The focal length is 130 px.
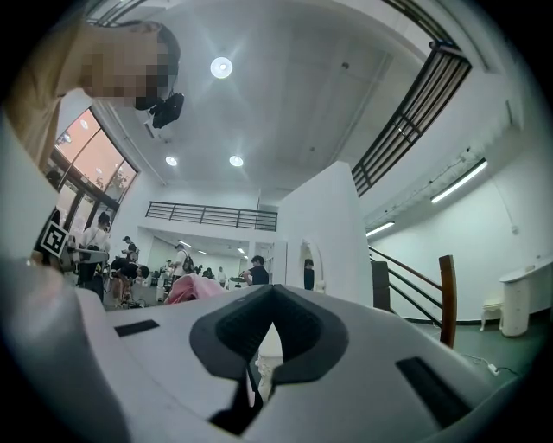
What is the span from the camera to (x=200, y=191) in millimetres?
6269

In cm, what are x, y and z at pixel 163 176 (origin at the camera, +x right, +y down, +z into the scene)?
(-660.2, -249.6, 635.3)

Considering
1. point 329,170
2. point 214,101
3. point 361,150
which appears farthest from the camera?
point 361,150

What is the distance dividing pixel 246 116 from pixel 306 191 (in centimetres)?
449.5

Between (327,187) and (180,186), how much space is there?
7.859 metres

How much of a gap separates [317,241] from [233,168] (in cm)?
626.9

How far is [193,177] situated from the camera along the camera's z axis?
6.683 metres

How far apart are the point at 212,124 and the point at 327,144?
16.226 ft

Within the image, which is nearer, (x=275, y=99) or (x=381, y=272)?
(x=381, y=272)

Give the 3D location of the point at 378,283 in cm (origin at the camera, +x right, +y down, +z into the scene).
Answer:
(62.6, 38.5, 59.9)

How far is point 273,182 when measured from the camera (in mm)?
6825

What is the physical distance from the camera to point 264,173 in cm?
659.9

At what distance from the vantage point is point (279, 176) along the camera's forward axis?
667.5 centimetres

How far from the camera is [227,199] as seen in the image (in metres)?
6.208

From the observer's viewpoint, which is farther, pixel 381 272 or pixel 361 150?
pixel 361 150

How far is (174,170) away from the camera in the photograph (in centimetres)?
615.9

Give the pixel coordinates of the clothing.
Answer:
(192,288)

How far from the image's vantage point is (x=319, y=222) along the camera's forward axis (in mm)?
1267
